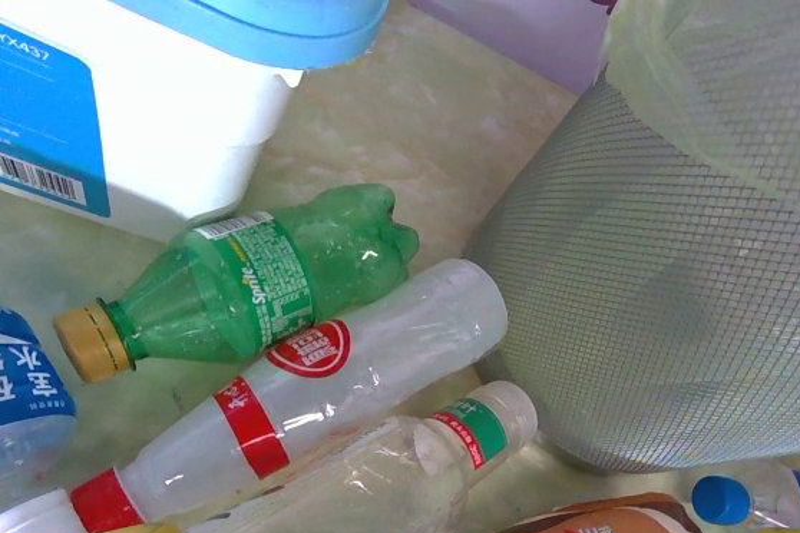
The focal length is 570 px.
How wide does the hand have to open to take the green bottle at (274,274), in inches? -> 2.3 inches.
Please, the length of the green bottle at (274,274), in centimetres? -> 15.3 centimetres.
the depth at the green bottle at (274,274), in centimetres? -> 24.0 centimetres.
